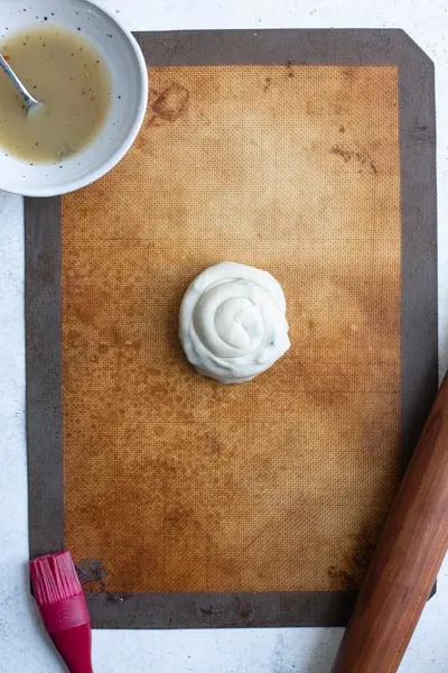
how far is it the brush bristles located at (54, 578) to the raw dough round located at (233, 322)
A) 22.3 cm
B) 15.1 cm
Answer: A
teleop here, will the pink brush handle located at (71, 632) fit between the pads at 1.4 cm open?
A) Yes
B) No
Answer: B
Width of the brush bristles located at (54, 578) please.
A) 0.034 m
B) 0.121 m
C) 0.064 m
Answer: A
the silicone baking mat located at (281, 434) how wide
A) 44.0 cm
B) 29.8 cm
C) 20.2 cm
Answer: B
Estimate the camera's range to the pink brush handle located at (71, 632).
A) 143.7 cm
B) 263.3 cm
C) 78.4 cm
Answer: C
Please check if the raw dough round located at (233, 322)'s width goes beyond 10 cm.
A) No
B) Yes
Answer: A
